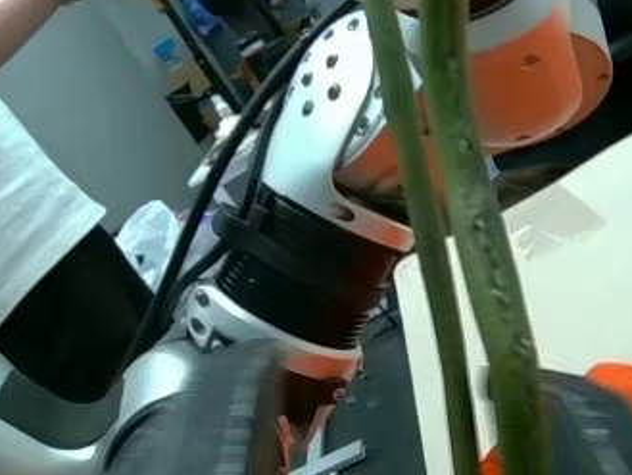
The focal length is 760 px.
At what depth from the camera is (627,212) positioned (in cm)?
55.9

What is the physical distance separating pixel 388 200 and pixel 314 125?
35 mm

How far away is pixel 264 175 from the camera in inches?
10.36

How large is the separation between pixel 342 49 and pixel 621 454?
20.3 centimetres

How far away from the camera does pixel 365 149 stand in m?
0.24

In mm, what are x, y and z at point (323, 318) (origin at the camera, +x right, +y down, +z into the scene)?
(3, 28, 262)

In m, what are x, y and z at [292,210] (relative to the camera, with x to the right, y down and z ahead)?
(-0.008, -0.009, 0.258)

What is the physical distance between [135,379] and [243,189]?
76 mm

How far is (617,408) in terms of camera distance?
0.250 feet

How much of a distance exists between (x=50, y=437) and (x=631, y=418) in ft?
0.78

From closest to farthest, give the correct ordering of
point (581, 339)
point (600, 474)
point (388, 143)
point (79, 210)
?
point (600, 474) < point (388, 143) < point (581, 339) < point (79, 210)

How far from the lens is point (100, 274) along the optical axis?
882 mm

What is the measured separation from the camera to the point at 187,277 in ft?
0.92

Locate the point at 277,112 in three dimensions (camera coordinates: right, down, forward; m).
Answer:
(-0.013, -0.042, 0.267)

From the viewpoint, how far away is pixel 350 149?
24.5cm

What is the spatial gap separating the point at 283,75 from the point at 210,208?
0.06 meters

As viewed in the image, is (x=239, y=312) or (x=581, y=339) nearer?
(x=239, y=312)

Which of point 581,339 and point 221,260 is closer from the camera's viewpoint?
point 221,260

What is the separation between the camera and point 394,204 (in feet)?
0.83

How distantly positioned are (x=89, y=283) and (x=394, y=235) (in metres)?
0.68

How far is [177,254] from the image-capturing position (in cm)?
28.6

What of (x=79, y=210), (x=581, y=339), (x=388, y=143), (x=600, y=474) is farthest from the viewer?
(x=79, y=210)

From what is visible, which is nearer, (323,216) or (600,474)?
(600,474)
